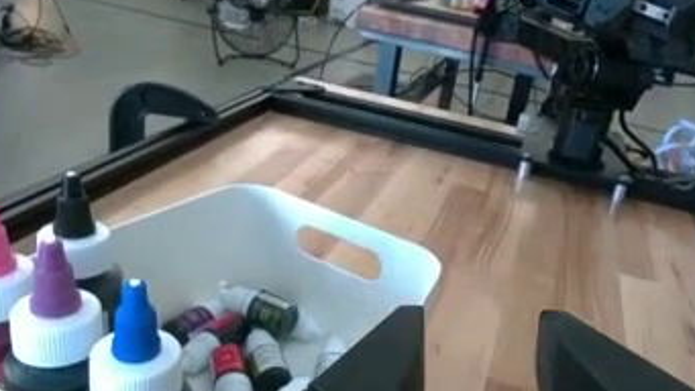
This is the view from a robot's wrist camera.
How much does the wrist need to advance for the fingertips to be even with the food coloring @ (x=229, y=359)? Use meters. 0.197
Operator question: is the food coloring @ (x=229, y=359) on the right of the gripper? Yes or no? no
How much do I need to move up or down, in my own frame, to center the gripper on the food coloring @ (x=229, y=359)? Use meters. down: 0.123
